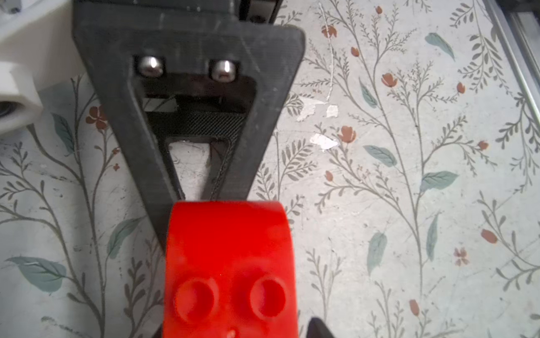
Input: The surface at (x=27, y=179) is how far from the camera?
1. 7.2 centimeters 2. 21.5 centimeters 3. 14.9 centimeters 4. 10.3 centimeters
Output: 3.
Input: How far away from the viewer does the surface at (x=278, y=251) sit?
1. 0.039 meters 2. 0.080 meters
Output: 2.
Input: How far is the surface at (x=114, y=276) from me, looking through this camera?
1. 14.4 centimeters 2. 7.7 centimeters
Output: 1.
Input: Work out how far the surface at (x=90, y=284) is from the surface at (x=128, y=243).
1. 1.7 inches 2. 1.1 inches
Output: 2.
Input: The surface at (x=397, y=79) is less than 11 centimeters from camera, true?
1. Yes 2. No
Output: 2.
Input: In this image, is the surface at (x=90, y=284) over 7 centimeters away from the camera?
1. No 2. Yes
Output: 2.
